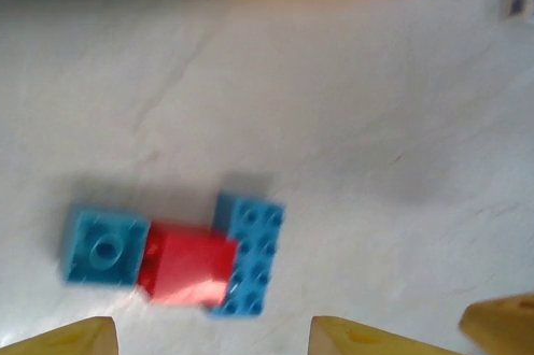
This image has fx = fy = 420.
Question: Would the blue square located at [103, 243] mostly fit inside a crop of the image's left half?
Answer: yes

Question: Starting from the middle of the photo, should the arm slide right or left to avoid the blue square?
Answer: right

